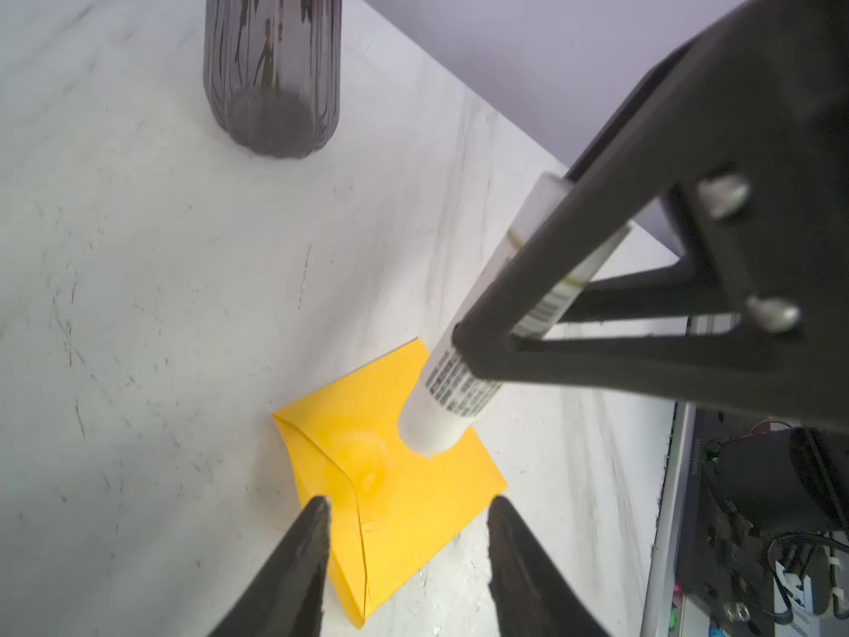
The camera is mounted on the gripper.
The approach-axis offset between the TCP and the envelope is 8.2 centimetres.
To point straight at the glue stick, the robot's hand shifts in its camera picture up.
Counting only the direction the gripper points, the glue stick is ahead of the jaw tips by 2.8 centimetres.
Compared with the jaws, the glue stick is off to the right.
